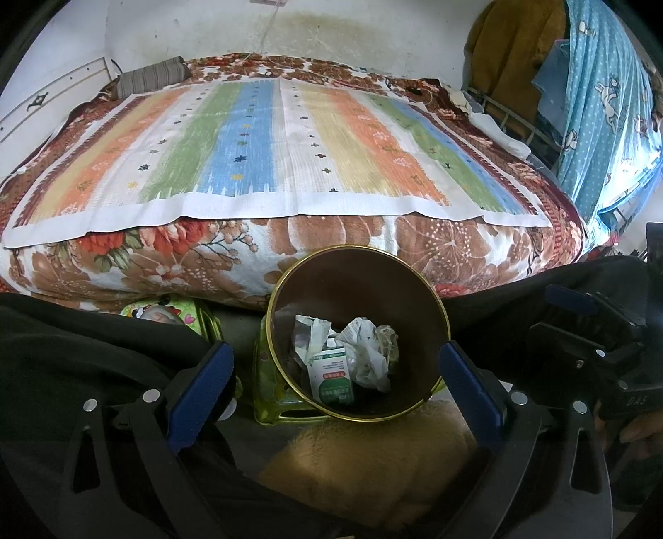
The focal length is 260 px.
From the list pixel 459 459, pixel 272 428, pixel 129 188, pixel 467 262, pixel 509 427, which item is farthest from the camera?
pixel 272 428

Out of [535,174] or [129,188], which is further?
[535,174]

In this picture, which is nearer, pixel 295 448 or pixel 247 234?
pixel 295 448

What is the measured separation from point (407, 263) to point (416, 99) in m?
1.084

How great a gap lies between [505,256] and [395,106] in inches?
30.65

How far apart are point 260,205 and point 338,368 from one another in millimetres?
289

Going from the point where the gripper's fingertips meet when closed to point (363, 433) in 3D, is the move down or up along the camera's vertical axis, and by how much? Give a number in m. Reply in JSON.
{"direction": "down", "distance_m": 0.152}

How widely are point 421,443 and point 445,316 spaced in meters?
0.178

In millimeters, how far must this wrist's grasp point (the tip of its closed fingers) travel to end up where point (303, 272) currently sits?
236

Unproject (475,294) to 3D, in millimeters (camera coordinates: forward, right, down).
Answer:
(399, 246, 35)

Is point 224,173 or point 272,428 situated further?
point 272,428

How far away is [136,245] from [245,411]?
0.582 m

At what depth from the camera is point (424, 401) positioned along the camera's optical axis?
10.46 inches

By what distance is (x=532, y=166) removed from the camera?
0.753m

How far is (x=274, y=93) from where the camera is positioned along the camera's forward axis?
683 millimetres

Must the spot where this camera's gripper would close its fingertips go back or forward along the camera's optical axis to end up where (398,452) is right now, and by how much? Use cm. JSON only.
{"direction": "forward", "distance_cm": 10.7}

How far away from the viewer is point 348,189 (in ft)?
1.247

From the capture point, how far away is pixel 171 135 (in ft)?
1.377

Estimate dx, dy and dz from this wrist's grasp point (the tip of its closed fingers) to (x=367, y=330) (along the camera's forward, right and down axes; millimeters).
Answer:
(310, 57, 65)

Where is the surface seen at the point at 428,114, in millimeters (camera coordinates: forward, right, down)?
(916, 413, -709)

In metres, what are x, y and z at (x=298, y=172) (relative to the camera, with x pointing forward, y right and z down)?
(0.382, -0.059, -0.163)

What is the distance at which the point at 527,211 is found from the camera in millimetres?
519

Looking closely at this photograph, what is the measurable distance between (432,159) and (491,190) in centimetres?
17.3

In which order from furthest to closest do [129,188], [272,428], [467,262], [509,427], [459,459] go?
[272,428], [467,262], [129,188], [459,459], [509,427]

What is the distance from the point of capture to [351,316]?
0.467m

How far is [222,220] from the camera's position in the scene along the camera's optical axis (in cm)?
31.0

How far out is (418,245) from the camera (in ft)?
1.332
